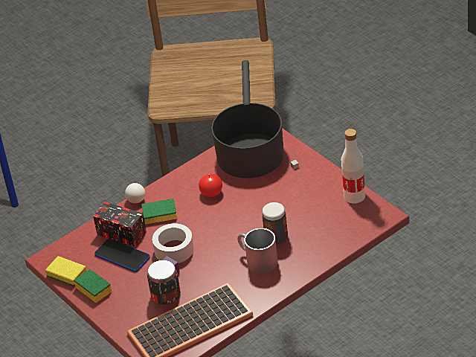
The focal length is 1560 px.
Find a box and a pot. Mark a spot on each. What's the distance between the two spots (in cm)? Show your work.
Box: at (120, 224), depth ≈ 422.7 cm
Pot: at (248, 136), depth ≈ 455.5 cm
Difference in the image plane ≈ 42.7 cm
Depth difference = 455.5 - 422.7 = 32.8 cm
Straight-line distance = √(difference in the image plane² + depth difference²) = √(42.7² + 32.8²) = 53.8 cm
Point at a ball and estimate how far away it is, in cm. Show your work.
Position in the image: (134, 193)
Opposite edges: (125, 193), (144, 193)
Size in the image = 144 - 125 = 19 px
True size ≈ 5.4 cm
Depth = focal length × true size / size in the image = 1560 × 5.4 / 19 = 443.4 cm
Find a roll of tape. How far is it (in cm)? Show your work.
Position in the image: (172, 235)
Opposite edges: (153, 243), (193, 243)
Size in the image = 193 - 153 = 40 px
True size ≈ 10.6 cm
Depth = focal length × true size / size in the image = 1560 × 10.6 / 40 = 413.4 cm
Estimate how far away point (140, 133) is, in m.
6.006
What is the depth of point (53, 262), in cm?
420.8
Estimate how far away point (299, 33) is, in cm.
638.4
